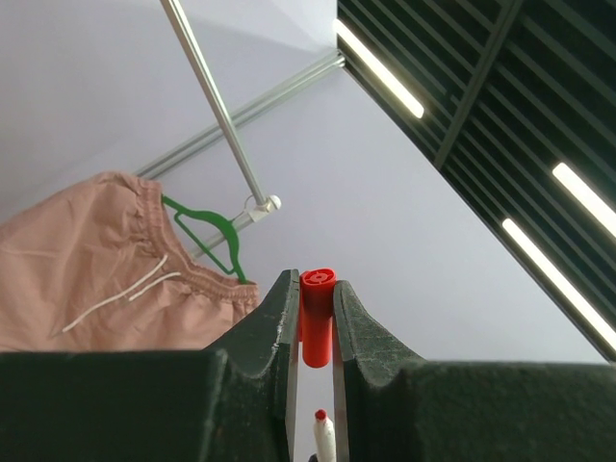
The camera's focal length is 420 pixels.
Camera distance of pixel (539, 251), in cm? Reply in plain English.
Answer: Somewhere near 320.1 centimeters.
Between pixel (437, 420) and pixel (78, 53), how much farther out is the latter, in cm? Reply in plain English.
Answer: by 63.3 centimeters
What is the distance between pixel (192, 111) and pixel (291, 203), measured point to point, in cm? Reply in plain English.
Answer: About 30.1 centimeters.
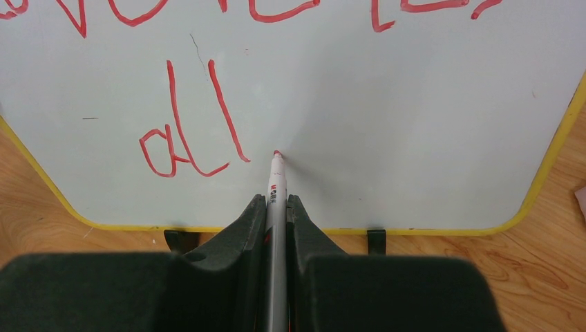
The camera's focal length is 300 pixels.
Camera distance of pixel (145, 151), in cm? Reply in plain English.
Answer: Somewhere near 20.0 centimeters.
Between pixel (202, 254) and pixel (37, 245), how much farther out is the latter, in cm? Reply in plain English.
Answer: by 22.1 centimeters
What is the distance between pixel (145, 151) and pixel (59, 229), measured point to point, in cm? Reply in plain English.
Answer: About 18.3 centimeters.
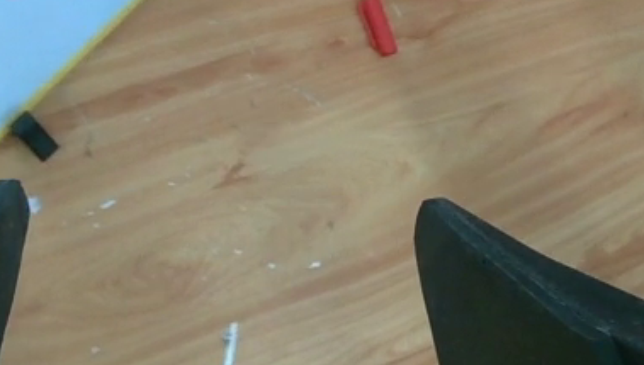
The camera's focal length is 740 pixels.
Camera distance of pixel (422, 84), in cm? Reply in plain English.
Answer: Somewhere near 48.4 centimeters.
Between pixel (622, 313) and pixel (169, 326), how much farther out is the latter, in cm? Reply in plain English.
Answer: by 30.9 centimeters
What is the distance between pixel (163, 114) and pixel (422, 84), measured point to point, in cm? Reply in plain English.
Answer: About 17.0 centimeters.
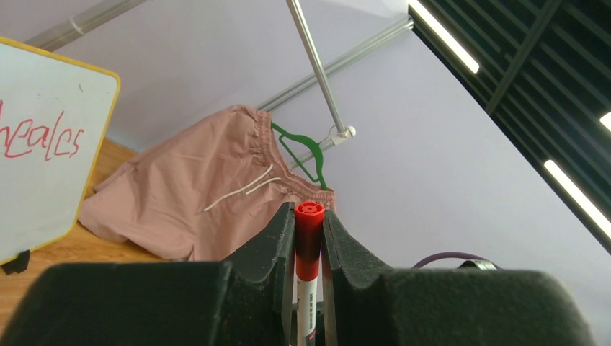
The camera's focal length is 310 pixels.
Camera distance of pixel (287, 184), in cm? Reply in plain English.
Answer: Somewhere near 78.2 centimeters.
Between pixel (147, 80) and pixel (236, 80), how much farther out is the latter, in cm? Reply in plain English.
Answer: by 15.0 centimeters
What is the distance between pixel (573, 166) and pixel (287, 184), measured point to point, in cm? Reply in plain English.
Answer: About 303.7 centimeters.
